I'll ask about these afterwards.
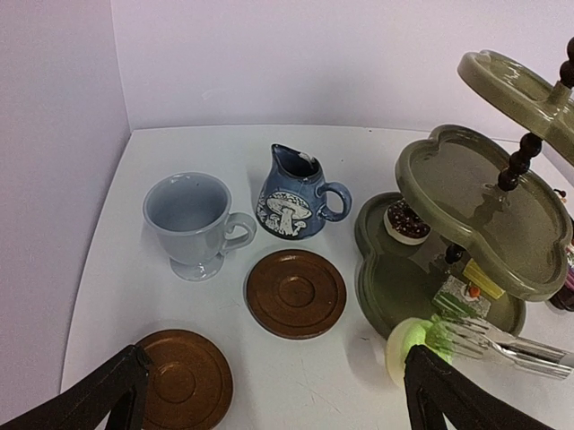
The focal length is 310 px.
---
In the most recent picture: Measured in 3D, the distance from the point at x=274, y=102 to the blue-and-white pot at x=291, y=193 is 294 mm.
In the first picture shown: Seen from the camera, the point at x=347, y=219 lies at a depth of 420 mm.
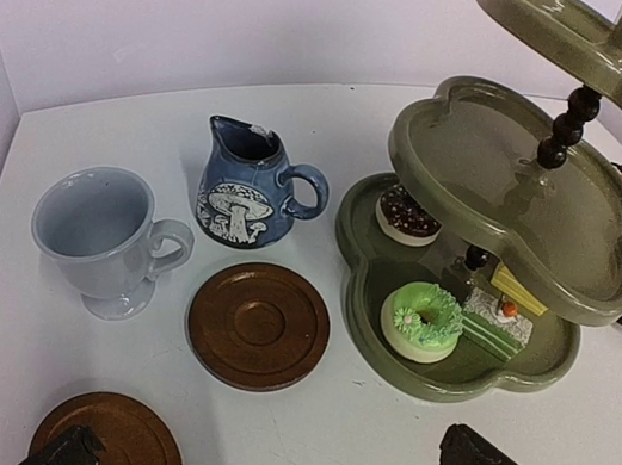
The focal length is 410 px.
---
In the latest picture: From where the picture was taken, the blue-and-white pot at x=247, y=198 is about 330 mm away.
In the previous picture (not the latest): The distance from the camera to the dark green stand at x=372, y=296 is 322 mm.
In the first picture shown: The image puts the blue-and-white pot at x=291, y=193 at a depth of 352 mm.
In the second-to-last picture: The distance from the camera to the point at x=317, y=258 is 356 mm.
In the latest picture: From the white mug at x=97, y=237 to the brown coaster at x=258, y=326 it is 146 mm.
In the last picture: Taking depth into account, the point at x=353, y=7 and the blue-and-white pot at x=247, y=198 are 367 mm apart.
